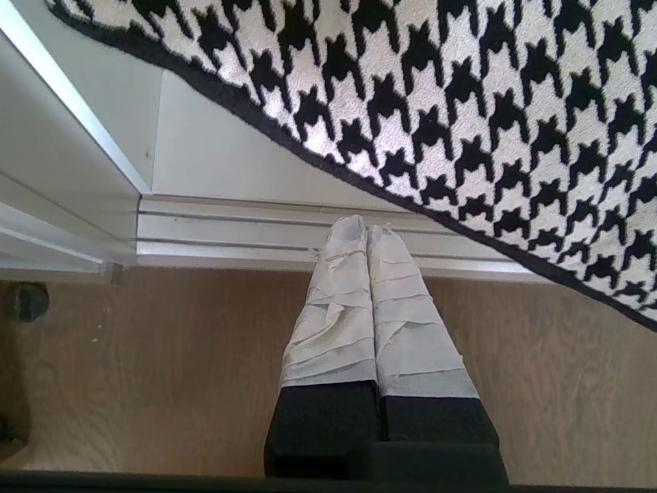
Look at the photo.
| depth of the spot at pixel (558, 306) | 88.8 centimetres |
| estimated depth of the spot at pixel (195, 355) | 72.5 centimetres |
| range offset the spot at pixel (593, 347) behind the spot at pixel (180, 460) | 18.0 centimetres |
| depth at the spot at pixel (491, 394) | 83.0 centimetres |
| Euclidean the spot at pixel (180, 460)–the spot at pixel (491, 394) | 55.8 centimetres |
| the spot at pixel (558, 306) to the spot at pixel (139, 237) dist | 77.9 centimetres |
